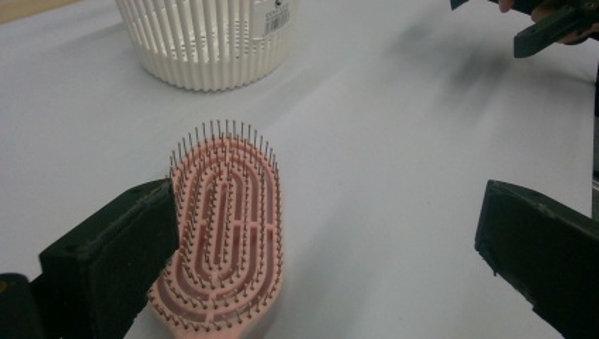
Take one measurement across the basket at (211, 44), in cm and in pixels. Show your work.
Real size ≈ 12.7 cm
Edge pixels: (134, 45), (288, 45)
Size in pixels = 288 - 134 = 154 px
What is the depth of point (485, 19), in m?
0.436
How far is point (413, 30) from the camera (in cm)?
38.8
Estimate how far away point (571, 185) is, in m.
0.258
